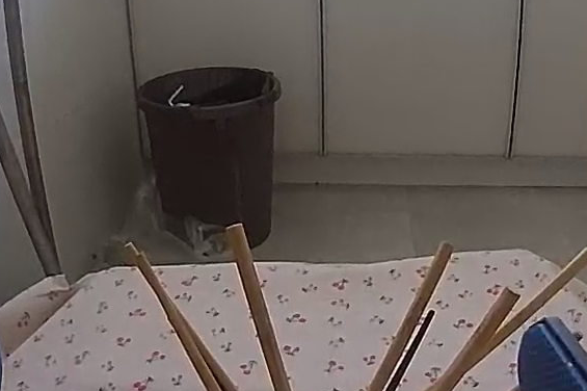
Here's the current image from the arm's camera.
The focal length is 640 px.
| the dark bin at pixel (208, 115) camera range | 1041mm |
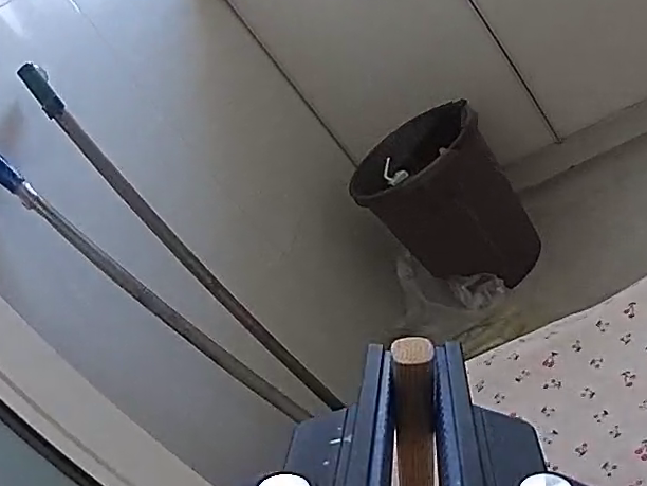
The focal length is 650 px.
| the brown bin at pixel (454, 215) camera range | 1072mm |
